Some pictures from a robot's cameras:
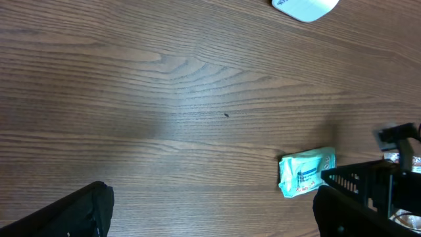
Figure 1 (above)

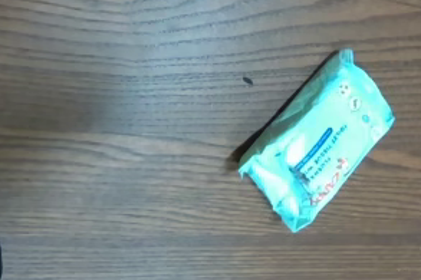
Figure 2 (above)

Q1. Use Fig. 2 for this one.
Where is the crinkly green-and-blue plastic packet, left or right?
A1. Right.

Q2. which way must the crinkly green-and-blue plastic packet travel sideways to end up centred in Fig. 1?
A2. Left.

